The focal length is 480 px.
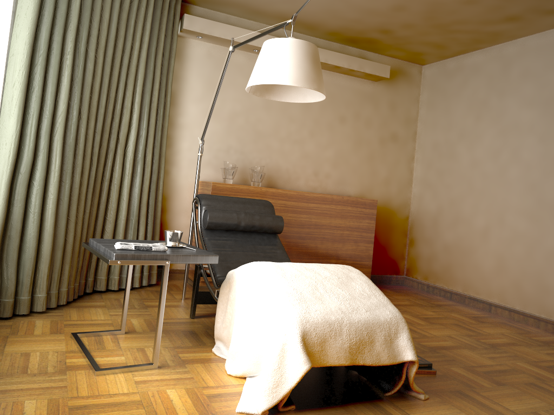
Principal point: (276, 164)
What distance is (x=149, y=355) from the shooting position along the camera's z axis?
92.4 inches

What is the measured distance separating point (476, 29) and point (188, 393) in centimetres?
376

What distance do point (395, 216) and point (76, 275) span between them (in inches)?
132

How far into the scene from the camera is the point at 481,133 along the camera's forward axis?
180 inches

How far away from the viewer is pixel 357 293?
223 centimetres

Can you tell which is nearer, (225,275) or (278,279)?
(278,279)

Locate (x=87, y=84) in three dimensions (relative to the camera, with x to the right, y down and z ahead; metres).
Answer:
(-1.23, -0.52, 3.10)

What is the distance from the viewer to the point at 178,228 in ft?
13.9

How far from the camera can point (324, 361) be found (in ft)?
6.29

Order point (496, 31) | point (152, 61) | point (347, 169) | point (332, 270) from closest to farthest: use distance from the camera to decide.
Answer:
point (332, 270), point (152, 61), point (496, 31), point (347, 169)

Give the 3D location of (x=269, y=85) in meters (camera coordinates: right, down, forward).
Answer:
(-0.04, -0.47, 2.84)

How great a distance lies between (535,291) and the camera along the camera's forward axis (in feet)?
12.8

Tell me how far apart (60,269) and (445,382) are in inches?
90.5

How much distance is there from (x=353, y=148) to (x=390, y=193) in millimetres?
679

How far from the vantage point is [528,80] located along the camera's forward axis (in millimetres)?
4181

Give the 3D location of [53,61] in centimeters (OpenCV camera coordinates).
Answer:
(-132, -61, 282)

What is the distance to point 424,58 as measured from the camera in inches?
203

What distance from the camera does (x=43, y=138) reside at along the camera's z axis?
279 centimetres

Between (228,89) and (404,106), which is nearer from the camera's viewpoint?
(228,89)

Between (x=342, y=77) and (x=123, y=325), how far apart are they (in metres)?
3.34

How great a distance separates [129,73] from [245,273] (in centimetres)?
196

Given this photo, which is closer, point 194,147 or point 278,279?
point 278,279

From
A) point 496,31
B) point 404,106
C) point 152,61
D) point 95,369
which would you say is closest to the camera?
point 95,369
